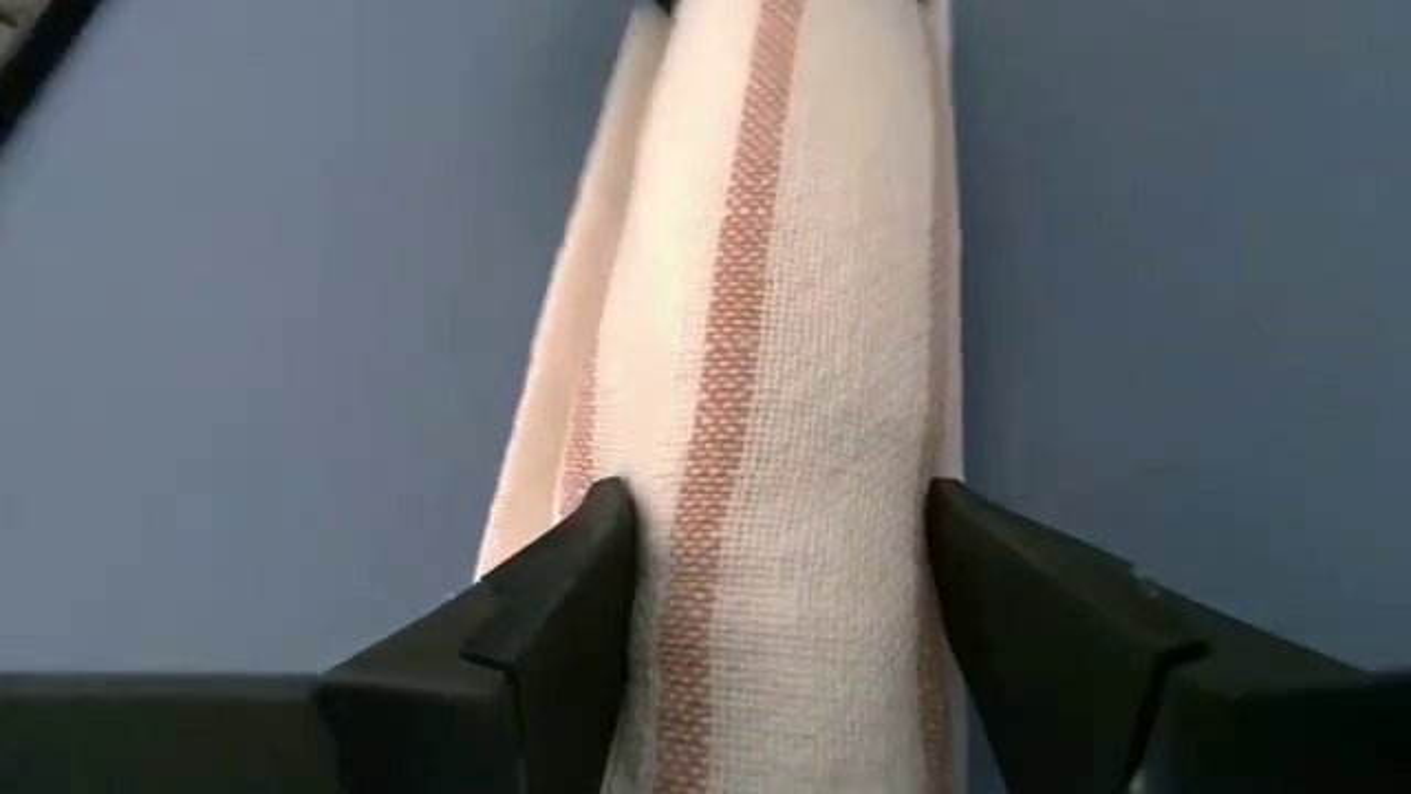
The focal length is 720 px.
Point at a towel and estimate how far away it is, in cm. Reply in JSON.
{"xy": [770, 331], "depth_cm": 10.3}
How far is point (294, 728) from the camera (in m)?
0.04
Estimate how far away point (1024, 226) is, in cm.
12.7
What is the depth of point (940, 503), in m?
0.10
